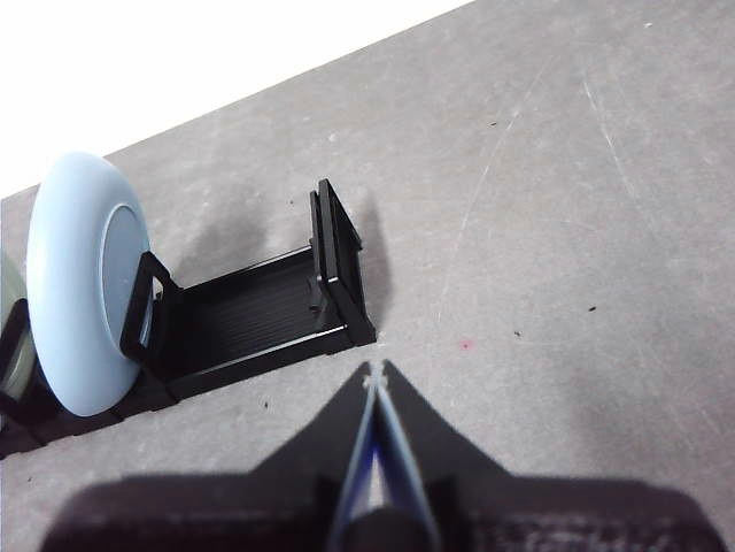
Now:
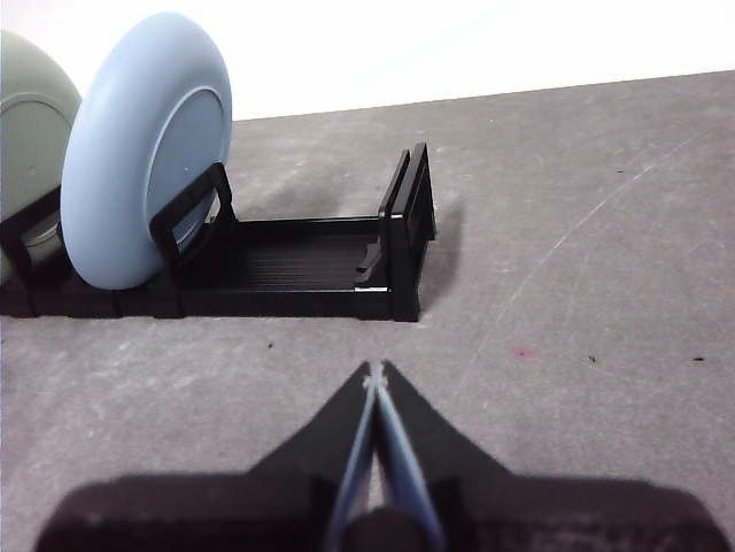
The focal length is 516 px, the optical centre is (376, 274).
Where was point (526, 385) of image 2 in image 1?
[476, 374]
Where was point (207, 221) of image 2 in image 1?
[154, 298]
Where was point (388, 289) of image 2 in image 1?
[344, 326]
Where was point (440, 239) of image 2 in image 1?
[367, 247]
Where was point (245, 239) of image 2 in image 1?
[196, 301]
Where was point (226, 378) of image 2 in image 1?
[244, 448]
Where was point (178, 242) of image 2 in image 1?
[142, 341]
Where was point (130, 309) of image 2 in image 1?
[128, 412]
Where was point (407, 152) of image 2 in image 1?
[314, 191]
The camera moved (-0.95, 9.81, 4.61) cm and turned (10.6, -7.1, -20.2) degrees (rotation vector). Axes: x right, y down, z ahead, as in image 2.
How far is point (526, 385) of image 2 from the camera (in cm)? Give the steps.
Match in image 1: (476, 374)
Lens distortion: small
Without the rotation = (476, 374) rotated by (-10.6, 7.1, 20.2) degrees = (489, 524)
Parallax in y = 524 - 385 = 139 px
Pixels from centre = 524 - 274 = 250 px
Depth = (focal length · move down - pixels from centre · move ahead) / parallax = (516 · 9.81 - 250 · 4.61) / 139 = (5061.96 - 1152.5) / 139 = 3909.46 / 139 = 28.1 cm
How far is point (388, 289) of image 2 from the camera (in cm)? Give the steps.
Match in image 1: (344, 326)
Lens distortion: small
Without the rotation = (344, 326) rotated by (-10.6, 7.1, 20.2) degrees = (373, 420)
Parallax in y = 420 - 289 = 131 px
Pixels from centre = 420 - 274 = 146 px
Depth = (focal length · move down - pixels from centre · move ahead) / parallax = (516 · 9.81 - 146 · 4.61) / 131 = (5061.96 - 673.06) / 131 = 4388.9 / 131 = 33.5 cm
